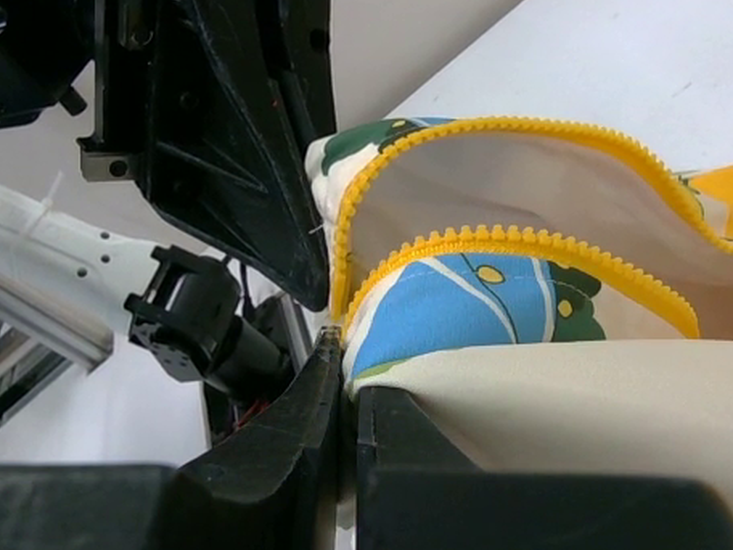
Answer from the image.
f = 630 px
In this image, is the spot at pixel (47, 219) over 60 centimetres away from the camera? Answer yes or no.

no

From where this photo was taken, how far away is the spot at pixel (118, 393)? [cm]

76.0 centimetres

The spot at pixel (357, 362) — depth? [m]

0.124 metres

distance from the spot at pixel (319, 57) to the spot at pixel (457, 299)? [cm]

10.7 centimetres

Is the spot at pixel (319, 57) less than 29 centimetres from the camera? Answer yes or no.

yes

